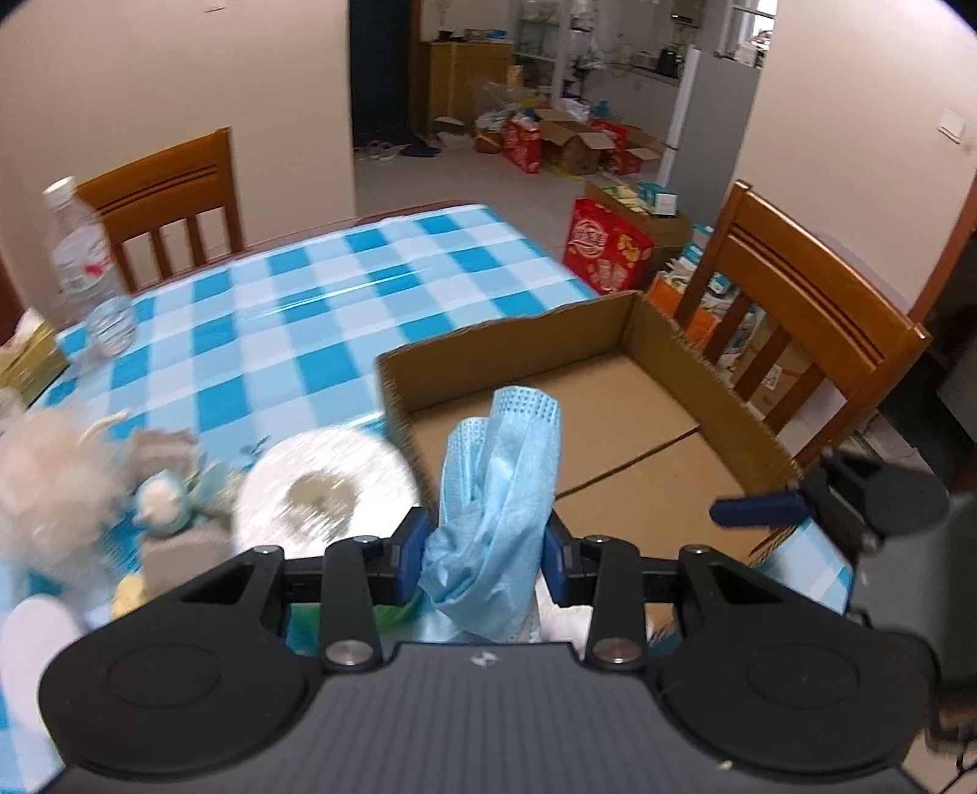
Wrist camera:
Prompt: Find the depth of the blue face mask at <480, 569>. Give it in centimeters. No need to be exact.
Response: Roughly 12 centimeters.

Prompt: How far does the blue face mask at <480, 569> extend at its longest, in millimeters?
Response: It comes to about 82 millimeters.

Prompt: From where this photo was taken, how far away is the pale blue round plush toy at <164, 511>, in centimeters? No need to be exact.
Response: Depth: 26 centimeters.

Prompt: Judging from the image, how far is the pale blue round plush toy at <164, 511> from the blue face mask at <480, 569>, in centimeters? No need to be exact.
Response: I get 27 centimeters.

